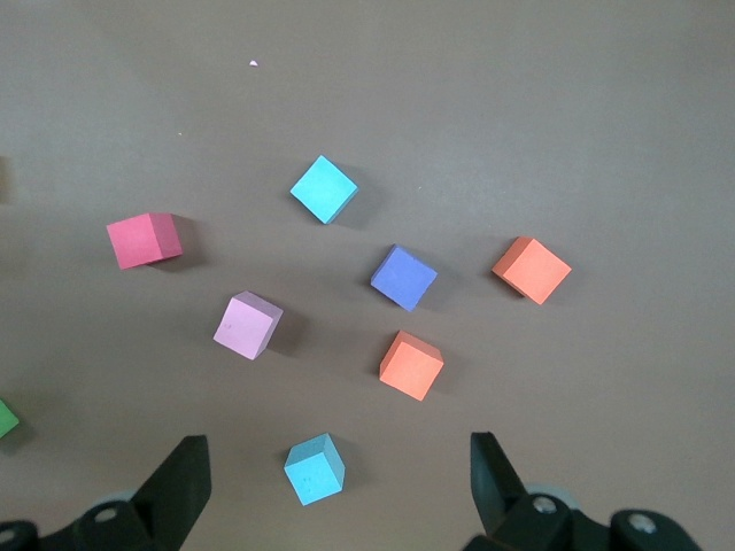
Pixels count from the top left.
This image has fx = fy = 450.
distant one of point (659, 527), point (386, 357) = point (386, 357)
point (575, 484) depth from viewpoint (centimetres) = 63.6
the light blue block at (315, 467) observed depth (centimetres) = 59.2
